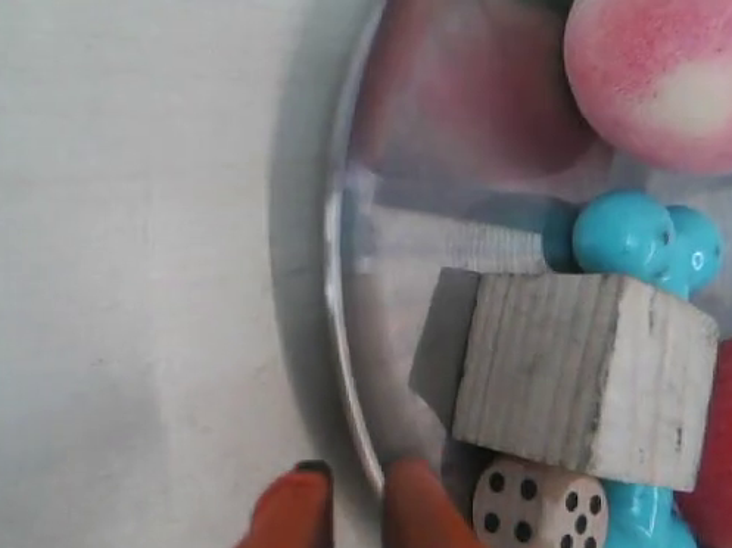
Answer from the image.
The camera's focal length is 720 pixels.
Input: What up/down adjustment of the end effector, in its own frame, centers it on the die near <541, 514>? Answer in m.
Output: Move the gripper 0.048 meters down.
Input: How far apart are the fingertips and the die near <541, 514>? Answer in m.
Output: The die near <541, 514> is 0.097 meters away.
